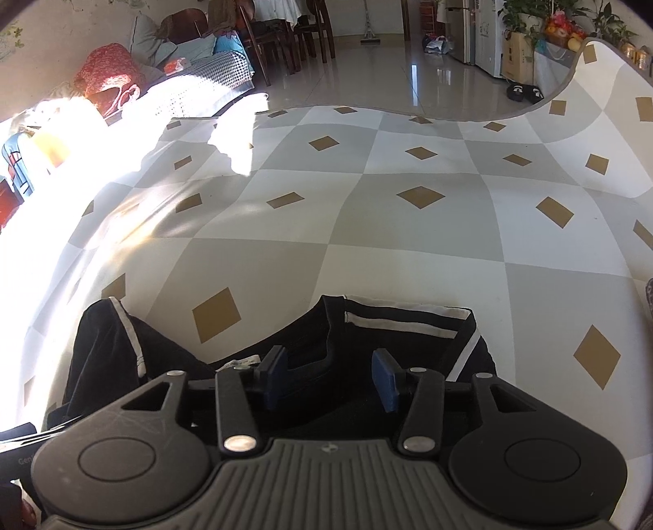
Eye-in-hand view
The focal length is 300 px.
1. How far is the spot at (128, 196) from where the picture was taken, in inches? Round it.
Approximately 21 in
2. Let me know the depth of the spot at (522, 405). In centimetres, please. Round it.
Approximately 7 cm
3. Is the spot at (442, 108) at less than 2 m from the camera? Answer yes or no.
Yes
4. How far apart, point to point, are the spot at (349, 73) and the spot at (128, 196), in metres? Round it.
Approximately 2.19 m
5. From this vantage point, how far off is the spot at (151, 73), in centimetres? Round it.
Approximately 125 cm
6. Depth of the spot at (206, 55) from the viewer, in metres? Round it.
Approximately 1.45 m
